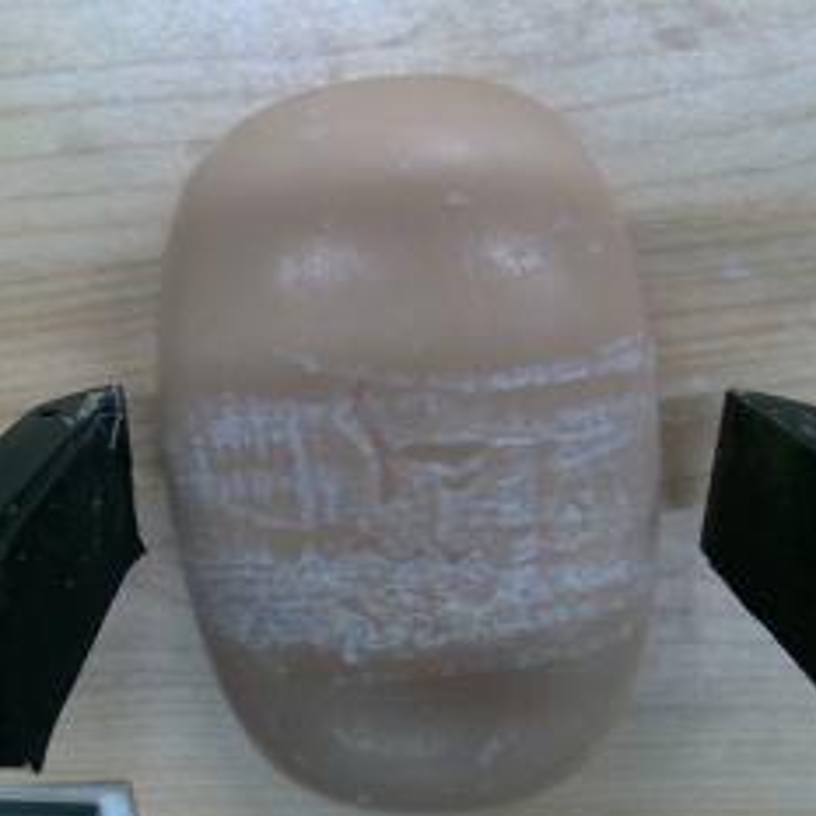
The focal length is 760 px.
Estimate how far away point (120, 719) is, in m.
0.120
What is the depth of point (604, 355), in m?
0.077
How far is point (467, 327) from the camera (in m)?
0.076
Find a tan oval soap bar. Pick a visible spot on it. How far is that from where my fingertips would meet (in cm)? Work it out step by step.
Where the fingertips would meet: at (411, 434), depth ≈ 11.2 cm
Tan oval soap bar: at (411, 411), depth ≈ 7.7 cm
Forward = object depth − fingertip depth = 7.7 − 11.2 = -3.5 cm
Right of the fingertips ≈ -0.3 cm
Down from the fingertips ≈ -0.3 cm
Total distance = √(forward² + right² + down²) = √((-3.5)² + (-0.3)² + (-0.3)²) = 3.5 cm
